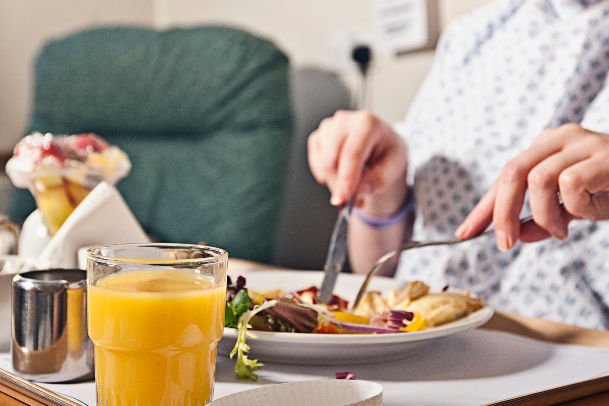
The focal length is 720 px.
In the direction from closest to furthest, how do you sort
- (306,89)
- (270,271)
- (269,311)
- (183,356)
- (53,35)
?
(183,356)
(269,311)
(270,271)
(306,89)
(53,35)

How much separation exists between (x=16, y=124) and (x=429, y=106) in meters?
2.03

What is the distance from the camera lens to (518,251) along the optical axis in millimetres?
1180

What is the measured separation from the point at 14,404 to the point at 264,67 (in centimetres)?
166

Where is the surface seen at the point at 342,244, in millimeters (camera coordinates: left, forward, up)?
(-49, 935, -55)

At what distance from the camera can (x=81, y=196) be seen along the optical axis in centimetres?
93

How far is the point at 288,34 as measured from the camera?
2532 mm

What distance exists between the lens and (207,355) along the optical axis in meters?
0.52

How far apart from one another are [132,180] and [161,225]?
0.20 metres

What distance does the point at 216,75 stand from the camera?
87.6 inches

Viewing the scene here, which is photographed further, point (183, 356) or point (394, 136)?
point (394, 136)

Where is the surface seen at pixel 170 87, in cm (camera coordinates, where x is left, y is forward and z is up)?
(44, 235, 38)

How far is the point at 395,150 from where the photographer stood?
1.19 meters

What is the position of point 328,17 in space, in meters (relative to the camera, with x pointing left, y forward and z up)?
(-0.08, 2.34, 0.61)

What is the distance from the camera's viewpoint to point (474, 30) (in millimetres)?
1355

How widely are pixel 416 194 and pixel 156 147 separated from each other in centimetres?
136

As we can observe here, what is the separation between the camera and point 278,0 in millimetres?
2556

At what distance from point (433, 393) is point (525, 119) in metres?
0.76

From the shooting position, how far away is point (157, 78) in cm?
237

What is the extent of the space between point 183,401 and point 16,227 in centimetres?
54

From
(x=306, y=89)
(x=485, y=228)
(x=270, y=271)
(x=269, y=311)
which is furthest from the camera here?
(x=306, y=89)

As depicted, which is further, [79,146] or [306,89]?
[306,89]

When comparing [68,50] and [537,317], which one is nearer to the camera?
[537,317]
